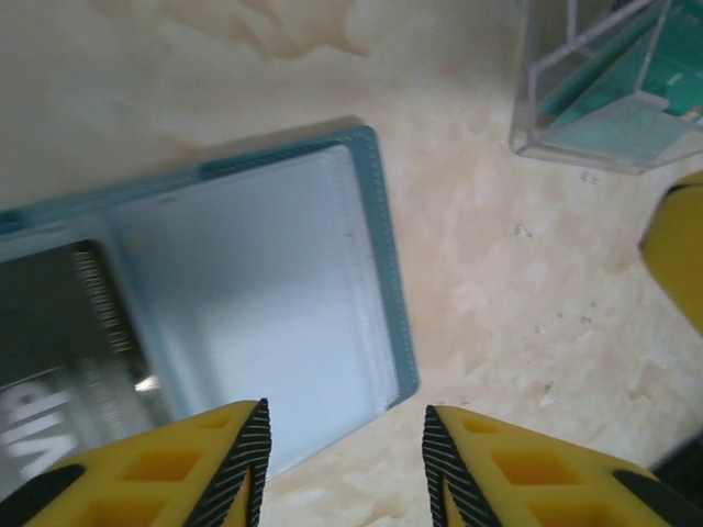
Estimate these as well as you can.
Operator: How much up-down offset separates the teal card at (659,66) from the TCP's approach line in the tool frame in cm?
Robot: 6.9cm up.
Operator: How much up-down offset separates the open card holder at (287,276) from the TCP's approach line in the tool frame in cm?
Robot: 1.2cm up.
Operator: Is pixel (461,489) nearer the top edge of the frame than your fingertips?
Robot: No.
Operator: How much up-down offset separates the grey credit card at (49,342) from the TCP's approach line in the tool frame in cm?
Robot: 1.1cm up.
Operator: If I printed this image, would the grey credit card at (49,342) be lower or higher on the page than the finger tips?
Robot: Higher.
